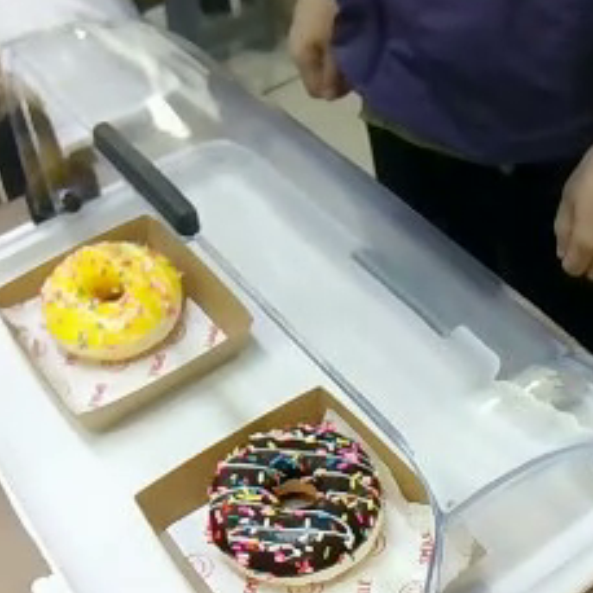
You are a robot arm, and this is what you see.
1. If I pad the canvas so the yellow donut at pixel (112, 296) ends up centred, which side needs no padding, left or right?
Right
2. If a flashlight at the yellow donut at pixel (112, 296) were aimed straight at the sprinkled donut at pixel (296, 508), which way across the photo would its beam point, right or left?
Right
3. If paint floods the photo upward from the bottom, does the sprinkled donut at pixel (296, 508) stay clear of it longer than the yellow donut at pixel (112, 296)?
No
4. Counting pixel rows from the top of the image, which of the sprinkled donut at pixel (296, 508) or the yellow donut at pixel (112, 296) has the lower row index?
The yellow donut
